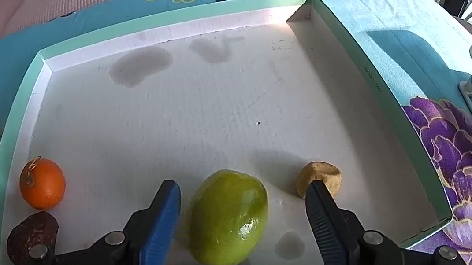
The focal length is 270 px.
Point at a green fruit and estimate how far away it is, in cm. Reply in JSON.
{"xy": [229, 219], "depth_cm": 11.3}
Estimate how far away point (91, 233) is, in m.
0.144
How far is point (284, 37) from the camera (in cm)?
24.8
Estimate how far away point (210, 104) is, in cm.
20.2
